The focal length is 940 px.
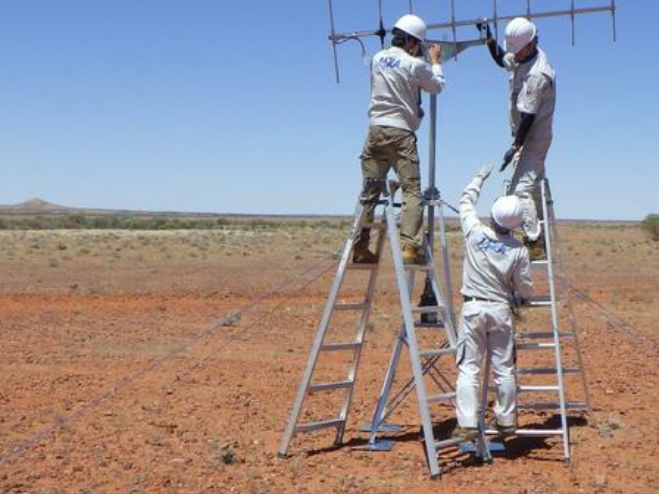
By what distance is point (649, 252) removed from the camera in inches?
1796

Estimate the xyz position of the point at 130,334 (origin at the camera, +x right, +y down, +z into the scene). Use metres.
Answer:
(-3.15, 1.39, 15.77)

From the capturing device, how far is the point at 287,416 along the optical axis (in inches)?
373

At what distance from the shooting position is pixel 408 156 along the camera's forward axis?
25.0 ft

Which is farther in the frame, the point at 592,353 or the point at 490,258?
the point at 592,353

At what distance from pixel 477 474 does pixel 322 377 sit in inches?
186

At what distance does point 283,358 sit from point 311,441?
15.7 ft

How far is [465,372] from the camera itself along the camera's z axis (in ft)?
24.8

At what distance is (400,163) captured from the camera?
7.65 metres

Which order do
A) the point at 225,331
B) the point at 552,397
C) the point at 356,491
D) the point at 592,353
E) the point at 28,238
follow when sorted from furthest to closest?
the point at 28,238 > the point at 225,331 > the point at 592,353 > the point at 552,397 > the point at 356,491

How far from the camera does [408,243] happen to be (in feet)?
25.1

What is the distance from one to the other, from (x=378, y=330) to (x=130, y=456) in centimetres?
871

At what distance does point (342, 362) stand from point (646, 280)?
56.7 feet

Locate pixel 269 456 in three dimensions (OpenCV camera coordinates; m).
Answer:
(-0.47, 1.73, 8.00)

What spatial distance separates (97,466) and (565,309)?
1074 cm

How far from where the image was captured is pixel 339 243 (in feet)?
176

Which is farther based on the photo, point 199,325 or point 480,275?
point 199,325

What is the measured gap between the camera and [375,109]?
7655 millimetres

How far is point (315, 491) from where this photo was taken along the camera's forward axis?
6.99 metres

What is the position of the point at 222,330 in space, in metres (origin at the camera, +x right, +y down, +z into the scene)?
(-1.72, 1.37, 16.03)

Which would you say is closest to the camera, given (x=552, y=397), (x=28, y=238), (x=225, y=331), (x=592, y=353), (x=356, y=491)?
(x=356, y=491)

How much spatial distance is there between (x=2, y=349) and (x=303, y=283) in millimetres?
13825
